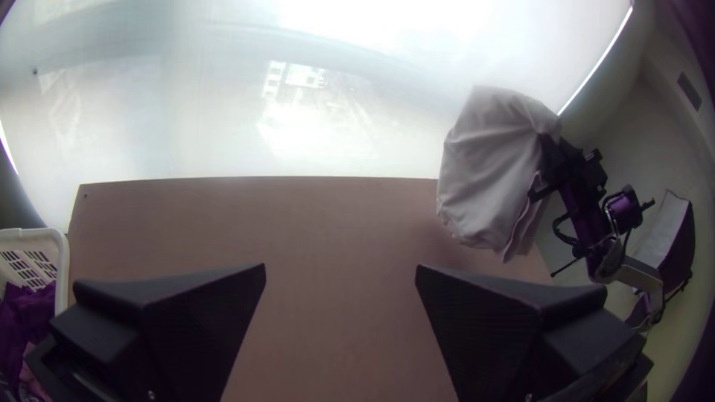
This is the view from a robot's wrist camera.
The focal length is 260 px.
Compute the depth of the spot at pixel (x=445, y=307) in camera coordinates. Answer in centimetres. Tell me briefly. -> The z-distance from the camera to the spot at pixel (x=445, y=307) is 8.2 centimetres.
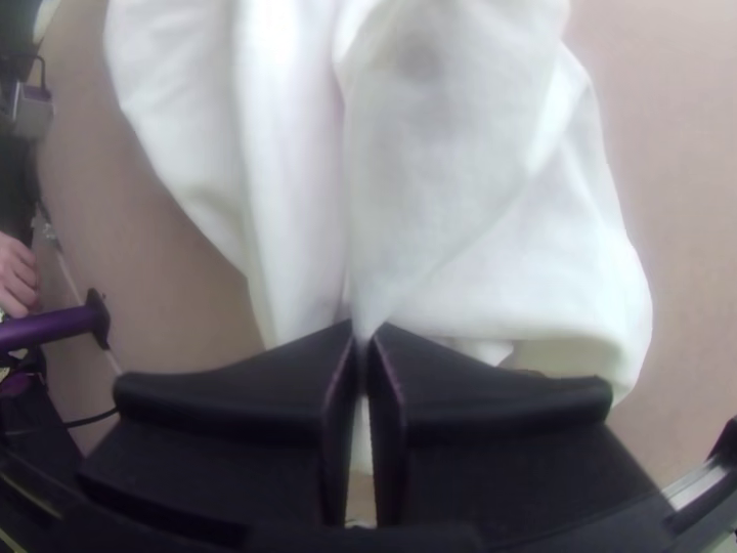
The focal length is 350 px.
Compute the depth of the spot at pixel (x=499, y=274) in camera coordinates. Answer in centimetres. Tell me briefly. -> The z-distance from the camera to the spot at pixel (x=499, y=274) is 13.6 centimetres.
